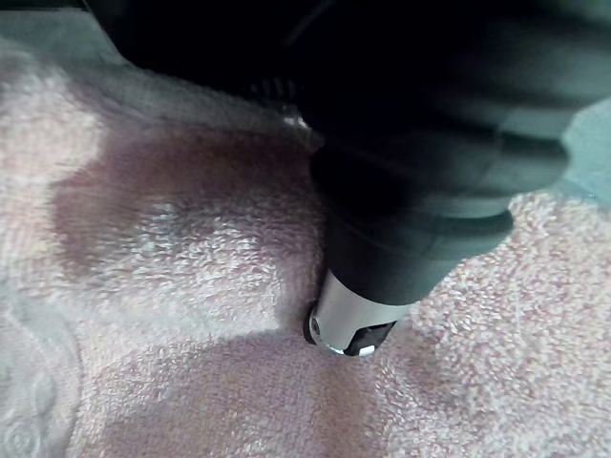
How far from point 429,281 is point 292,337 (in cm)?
5.6

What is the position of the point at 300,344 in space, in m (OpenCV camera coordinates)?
(-0.005, 0.040, 0.107)

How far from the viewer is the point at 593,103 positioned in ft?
0.163

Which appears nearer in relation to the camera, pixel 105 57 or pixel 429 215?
pixel 429 215

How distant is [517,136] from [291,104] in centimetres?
6.0

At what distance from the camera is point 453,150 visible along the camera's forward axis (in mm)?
56

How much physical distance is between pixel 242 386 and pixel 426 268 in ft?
0.267

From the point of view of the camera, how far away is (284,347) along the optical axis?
10.8 centimetres

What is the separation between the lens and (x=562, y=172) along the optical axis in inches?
2.41

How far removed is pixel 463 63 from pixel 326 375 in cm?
10.0

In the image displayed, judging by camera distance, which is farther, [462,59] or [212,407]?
[212,407]

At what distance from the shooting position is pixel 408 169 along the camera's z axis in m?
0.060

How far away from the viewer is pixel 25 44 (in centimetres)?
9.6

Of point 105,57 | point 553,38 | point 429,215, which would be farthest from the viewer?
point 105,57

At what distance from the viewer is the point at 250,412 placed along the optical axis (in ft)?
0.351

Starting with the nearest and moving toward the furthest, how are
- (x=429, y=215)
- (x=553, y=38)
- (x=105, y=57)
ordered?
(x=553, y=38), (x=429, y=215), (x=105, y=57)

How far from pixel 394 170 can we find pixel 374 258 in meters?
0.023

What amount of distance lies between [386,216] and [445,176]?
15 millimetres

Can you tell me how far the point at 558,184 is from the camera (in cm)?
9.2

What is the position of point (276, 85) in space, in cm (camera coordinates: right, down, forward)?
(-1.1, -4.6, 8.7)

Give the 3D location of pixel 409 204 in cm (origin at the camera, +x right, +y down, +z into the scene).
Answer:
(2.2, -0.7, 6.6)

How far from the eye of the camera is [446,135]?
0.055 meters

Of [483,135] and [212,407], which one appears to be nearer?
[483,135]
